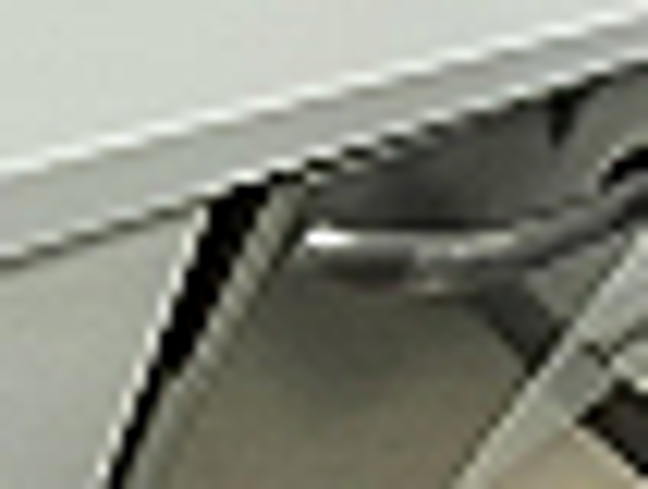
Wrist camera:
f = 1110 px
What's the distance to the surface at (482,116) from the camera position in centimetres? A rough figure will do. Approx. 56 cm
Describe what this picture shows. It is a blurry close-up of pale grey panels with a dark gap between them and a shiny, curved metal bar beneath a slanted edge.
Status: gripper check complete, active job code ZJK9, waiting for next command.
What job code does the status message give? ZJK9
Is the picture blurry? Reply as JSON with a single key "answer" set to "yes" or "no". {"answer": "yes"}
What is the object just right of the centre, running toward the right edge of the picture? It looks like a curved, shiny grey metal bar or tube.
